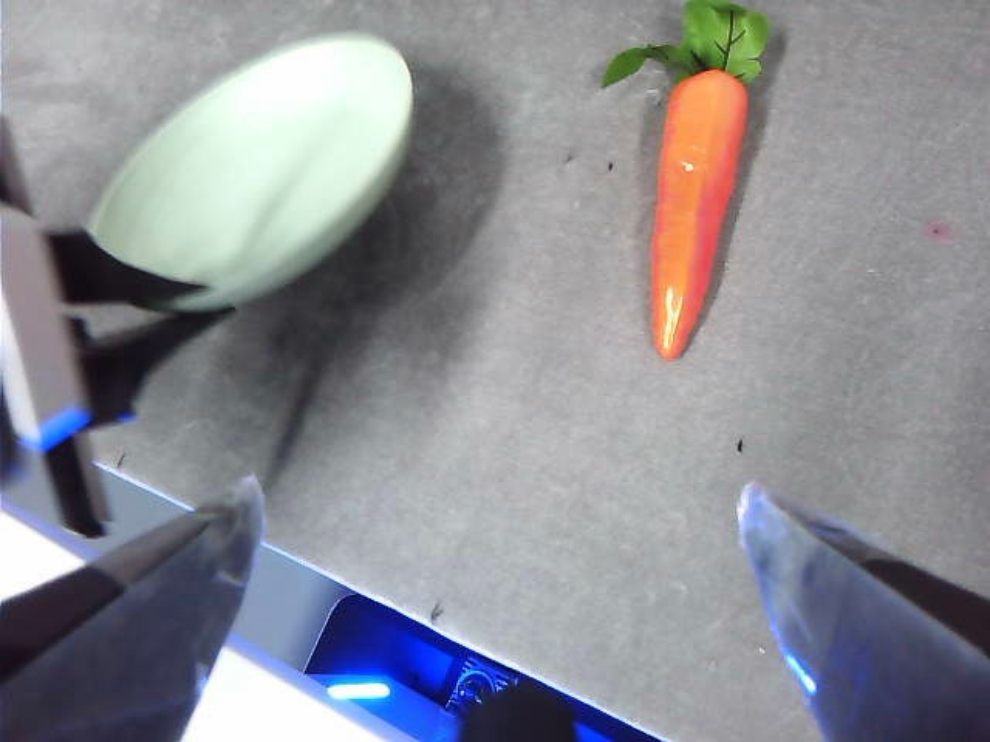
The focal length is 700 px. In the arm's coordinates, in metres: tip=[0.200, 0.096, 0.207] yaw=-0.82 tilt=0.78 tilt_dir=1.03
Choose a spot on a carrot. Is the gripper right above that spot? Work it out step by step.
Carrot: at (716, 57)
Spot straight below the gripper: (618, 585)
Gap right in the picture ~ 0.065 m
Gap up in the picture ~ 0.248 m
Picture right, in the arm's axes = (cos(yaw), sin(yaw)) = (cos(-0.82), sin(-0.82)) = (0.682, -0.731)
Picture up, in the arm's axes = (-sin(yaw), cos(yaw)) = (0.731, 0.682)
Move = gap right * picture right + gap up * picture up = 0.065 * (0.682, -0.731) + 0.248 * (0.731, 0.682) = (0.226, 0.122) m
New position = tip + move = (0.200, 0.096) + (0.226, 0.122) = (0.426, 0.218) m
Length of the move = sqrt(0.226**2 + 0.122**2) = 0.257 m
Lined up (within 0.02 m)? 0.257 >= 0.02, so no
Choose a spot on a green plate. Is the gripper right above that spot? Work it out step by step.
Green plate: at (266, 170)
Spot straight below the gripper: (618, 585)
Gap right in the picture ~ -0.180 m
Gap up in the picture ~ 0.219 m
Picture right, in the arm's axes = (cos(yaw), sin(yaw)) = (cos(-0.82), sin(-0.82)) = (0.682, -0.731)
Picture up, in the arm's axes = (-sin(yaw), cos(yaw)) = (0.731, 0.682)
Move = gap right * picture right + gap up * picture up = -0.180 * (0.682, -0.731) + 0.219 * (0.731, 0.682) = (0.037, 0.281) m
New position = tip + move = (0.200, 0.096) + (0.037, 0.281) = (0.237, 0.377) m
Length of the move = sqrt(0.037**2 + 0.281**2) = 0.283 m
Lined up (within 0.02 m)? 0.283 >= 0.02, so no
